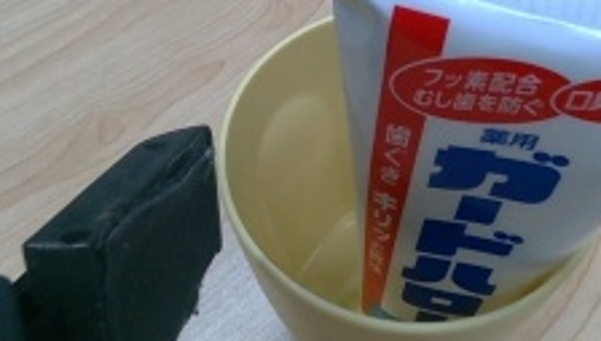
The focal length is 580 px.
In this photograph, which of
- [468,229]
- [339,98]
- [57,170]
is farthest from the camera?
[57,170]

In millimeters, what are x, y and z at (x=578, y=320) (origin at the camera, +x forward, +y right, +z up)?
(203, 100, -55)

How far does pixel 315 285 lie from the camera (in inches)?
8.30

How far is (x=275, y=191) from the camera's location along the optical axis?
17.2cm

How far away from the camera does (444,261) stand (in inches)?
4.58

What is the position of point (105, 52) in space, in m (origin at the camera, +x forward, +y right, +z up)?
(0.283, -0.089, 0.056)

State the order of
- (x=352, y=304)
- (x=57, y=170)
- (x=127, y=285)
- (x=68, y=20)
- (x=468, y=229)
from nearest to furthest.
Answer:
1. (x=127, y=285)
2. (x=468, y=229)
3. (x=352, y=304)
4. (x=57, y=170)
5. (x=68, y=20)

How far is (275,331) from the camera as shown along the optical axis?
21.0cm

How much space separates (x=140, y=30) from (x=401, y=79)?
0.765 feet

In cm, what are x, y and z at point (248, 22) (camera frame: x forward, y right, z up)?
(28.9, -2.5, 7.3)

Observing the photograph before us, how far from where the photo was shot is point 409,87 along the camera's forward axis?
0.270ft

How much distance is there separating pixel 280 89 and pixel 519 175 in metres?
0.079

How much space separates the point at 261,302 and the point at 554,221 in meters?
0.138

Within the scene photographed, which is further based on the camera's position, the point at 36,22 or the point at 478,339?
the point at 36,22

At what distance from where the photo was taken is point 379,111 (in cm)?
9.0

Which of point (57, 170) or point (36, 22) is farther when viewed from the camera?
point (36, 22)

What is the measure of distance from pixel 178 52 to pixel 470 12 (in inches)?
8.94

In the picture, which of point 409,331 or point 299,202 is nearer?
point 409,331

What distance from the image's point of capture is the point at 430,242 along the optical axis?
0.113 metres

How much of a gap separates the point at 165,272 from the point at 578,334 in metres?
0.171

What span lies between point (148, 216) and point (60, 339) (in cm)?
1.7

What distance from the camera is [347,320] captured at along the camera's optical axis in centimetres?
10.9

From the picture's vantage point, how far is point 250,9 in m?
0.293
